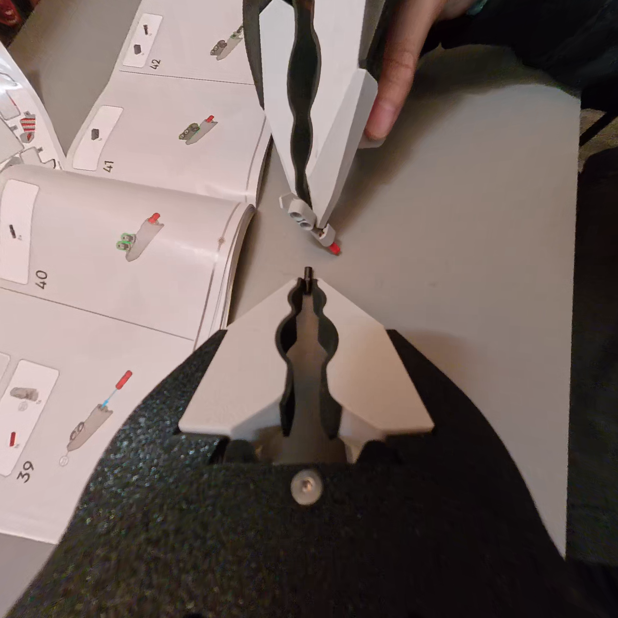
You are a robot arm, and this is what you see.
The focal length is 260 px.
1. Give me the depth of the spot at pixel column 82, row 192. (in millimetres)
140 millimetres
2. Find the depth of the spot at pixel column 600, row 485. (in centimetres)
13.6 centimetres
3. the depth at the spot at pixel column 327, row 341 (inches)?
4.2 inches
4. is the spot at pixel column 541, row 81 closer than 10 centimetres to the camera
No
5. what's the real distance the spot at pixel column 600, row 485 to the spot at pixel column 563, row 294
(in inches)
4.0 inches
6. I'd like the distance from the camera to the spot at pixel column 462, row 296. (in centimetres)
15.1 centimetres
